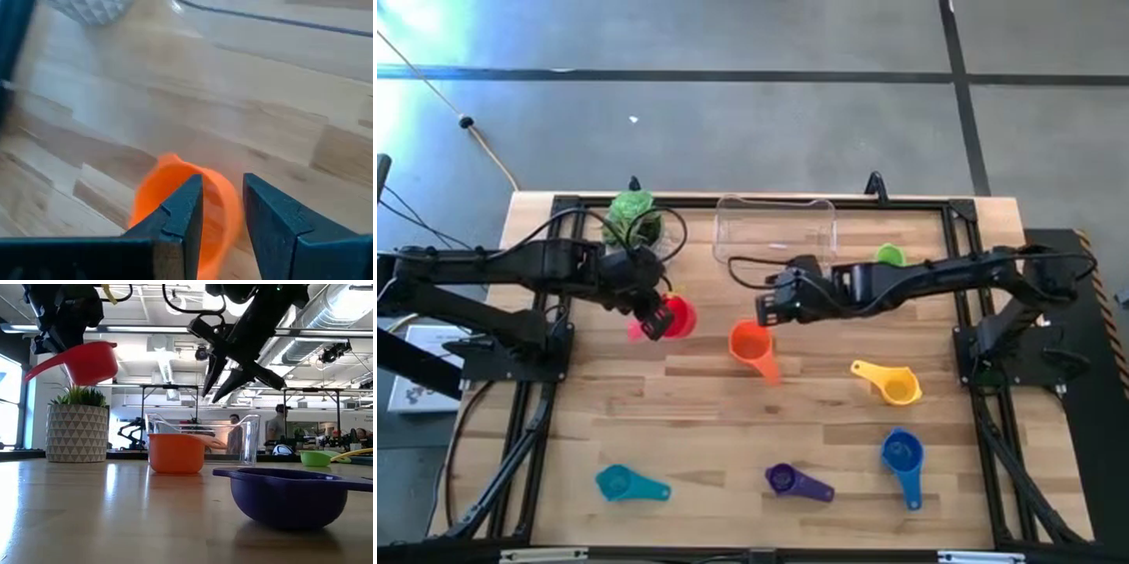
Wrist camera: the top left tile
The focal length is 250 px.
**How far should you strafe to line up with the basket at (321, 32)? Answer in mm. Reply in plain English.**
93 mm to the right, roughly.

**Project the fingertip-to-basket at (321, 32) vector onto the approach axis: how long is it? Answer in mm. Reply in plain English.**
Something like 139 mm.

